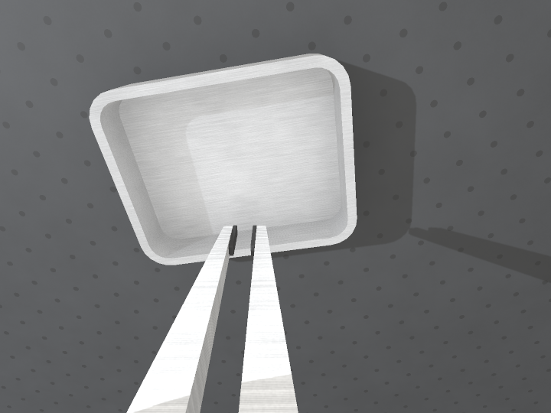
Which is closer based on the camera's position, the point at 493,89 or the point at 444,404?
the point at 493,89

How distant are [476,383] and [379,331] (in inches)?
5.52

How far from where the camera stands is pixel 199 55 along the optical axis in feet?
0.666

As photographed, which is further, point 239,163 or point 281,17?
point 239,163

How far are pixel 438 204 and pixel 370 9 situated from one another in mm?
147

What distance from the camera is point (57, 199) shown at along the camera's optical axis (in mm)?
249

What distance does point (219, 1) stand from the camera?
0.190 meters

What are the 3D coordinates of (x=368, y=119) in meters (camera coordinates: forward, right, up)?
(0.221, 0.063, 0.059)

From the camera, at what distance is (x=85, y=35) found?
19.8cm

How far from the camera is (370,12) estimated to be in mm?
192

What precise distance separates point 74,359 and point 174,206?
0.218 m

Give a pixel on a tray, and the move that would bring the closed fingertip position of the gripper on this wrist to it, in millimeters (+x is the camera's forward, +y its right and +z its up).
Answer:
[233,156], offset (56, -13, 48)

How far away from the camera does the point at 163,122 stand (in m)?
0.219

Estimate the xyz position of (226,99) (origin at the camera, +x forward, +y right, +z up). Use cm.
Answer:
(21.2, -3.2, 7.0)

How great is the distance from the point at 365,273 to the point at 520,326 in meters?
0.169

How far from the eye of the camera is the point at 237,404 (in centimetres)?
36.6

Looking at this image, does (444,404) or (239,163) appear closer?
(239,163)

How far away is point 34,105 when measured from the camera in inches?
8.54
